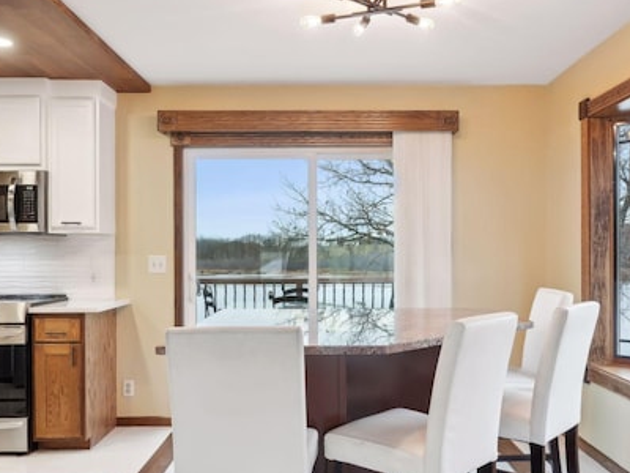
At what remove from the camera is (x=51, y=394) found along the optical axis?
3498 mm

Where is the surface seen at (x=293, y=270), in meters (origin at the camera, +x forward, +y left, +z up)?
(4.27, 0.16, -0.26)

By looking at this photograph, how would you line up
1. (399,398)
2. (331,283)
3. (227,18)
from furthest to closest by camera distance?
(331,283)
(227,18)
(399,398)

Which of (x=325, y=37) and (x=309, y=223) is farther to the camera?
(x=309, y=223)

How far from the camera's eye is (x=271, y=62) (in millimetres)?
3656

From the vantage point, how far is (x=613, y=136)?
3.39 metres

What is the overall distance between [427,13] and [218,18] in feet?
3.52

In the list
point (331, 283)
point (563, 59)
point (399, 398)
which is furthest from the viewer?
point (331, 283)

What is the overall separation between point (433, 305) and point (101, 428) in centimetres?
240

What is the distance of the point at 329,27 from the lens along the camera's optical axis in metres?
3.11

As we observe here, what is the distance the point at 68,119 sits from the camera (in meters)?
3.81

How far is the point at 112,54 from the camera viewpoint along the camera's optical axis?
3.45 meters

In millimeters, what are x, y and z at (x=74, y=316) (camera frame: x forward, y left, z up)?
(3539, 1487, -497)

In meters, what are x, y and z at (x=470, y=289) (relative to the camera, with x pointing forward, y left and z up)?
(4.13, -1.14, -0.39)

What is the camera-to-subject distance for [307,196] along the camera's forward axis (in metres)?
4.25

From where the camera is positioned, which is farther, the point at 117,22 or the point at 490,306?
the point at 490,306

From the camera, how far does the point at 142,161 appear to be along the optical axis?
4.15 metres

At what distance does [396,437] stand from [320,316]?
3.01ft

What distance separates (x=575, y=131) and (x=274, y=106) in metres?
2.03

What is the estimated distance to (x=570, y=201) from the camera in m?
3.67

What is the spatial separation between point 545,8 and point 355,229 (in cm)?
197

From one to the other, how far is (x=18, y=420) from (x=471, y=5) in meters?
3.46
